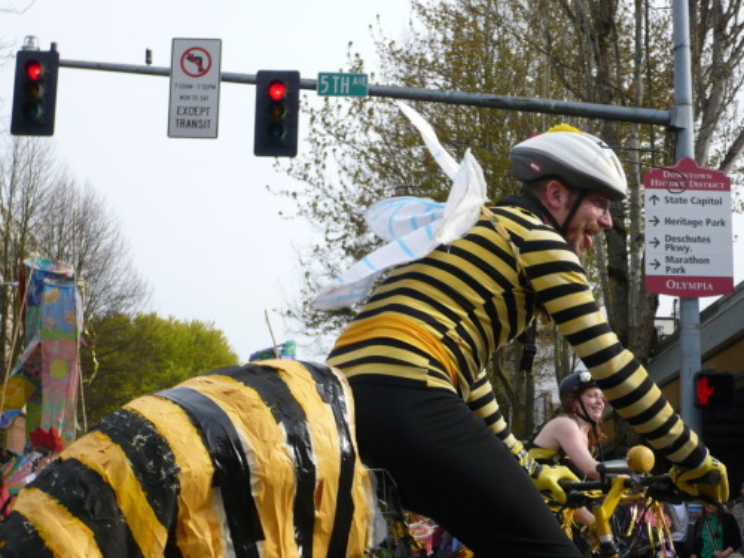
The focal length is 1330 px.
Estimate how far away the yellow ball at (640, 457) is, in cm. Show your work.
Edges: (625, 459), (655, 459)
Physical size ≈ 9.2 cm
Apparent size = 655 - 625 = 30 px
Depth = focal length × physical size / apparent size = 1330 × 9.2 / 30 = 407.9 cm
